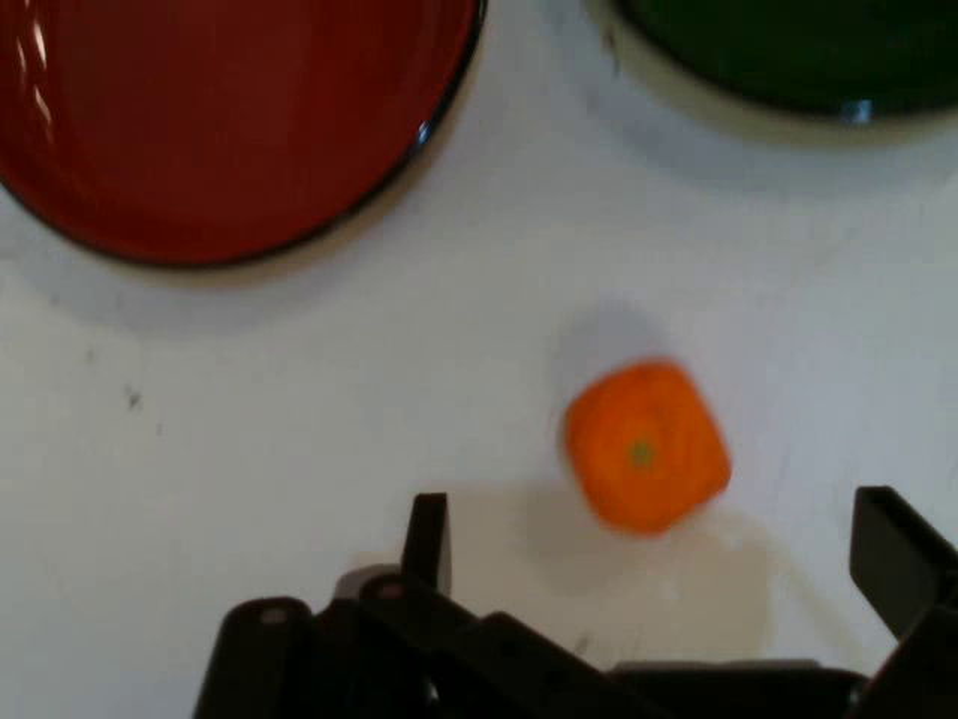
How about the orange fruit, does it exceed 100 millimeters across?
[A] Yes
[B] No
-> [B]
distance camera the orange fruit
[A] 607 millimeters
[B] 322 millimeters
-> [B]
